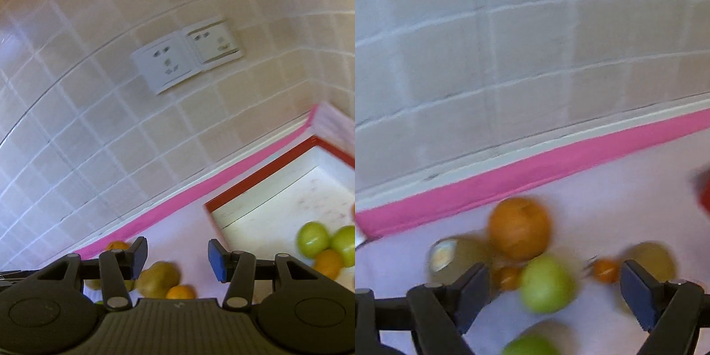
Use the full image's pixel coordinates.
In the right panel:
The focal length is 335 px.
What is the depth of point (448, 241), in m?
0.255
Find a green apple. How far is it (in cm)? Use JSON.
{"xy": [546, 285], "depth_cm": 24.9}
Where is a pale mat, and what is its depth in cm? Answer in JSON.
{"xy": [599, 180], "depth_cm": 35.8}
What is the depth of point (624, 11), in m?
0.285
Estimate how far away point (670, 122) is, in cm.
41.0
